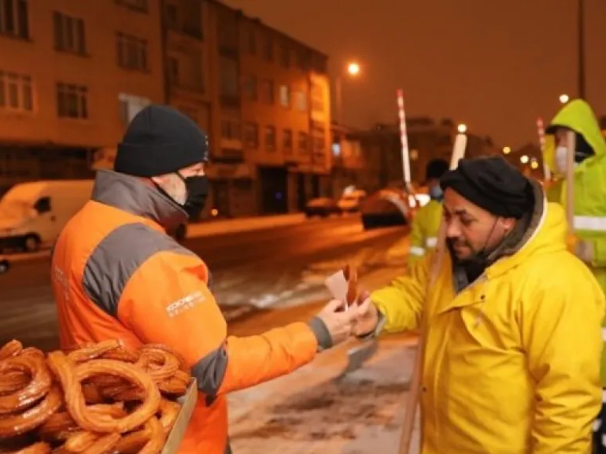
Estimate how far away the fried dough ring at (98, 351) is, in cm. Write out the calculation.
Edge pixels: (67, 358), (122, 344)
Physical size ≈ 14.7 cm
Apparent size = sqrt((122 - 67)^2 + (358 - 344)^2) = 57 px
Focal length ≈ 680 px
Depth = focal length * physical size / apparent size = 680 * 14.7 / 57 = 175.4 cm
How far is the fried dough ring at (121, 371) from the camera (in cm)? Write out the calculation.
Edge pixels: (57, 380), (161, 396)
Physical size ≈ 25.3 cm
Apparent size = sqrt((161 - 57)^2 + (396 - 380)^2) = 105 px
Depth = focal length * physical size / apparent size = 680 * 25.3 / 105 = 163.8 cm
